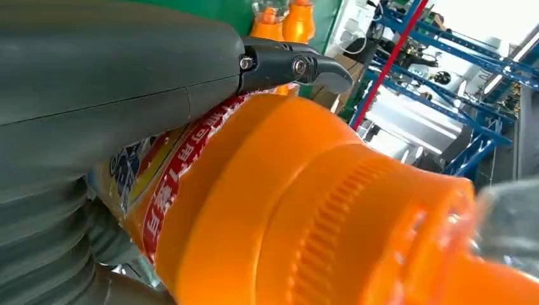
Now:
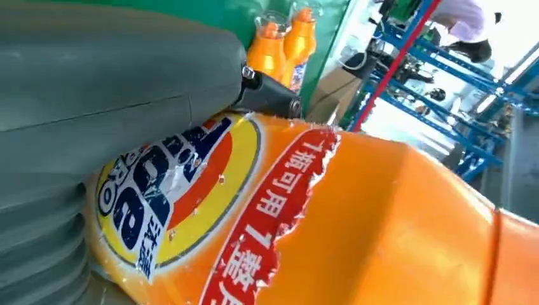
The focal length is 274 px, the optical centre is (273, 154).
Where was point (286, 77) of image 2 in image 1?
hidden
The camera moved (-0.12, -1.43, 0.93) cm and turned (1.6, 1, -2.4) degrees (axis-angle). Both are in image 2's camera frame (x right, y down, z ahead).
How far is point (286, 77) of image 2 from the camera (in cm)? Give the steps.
In image 1: hidden, so can't triangulate
Estimated depth ≈ 51.4 cm
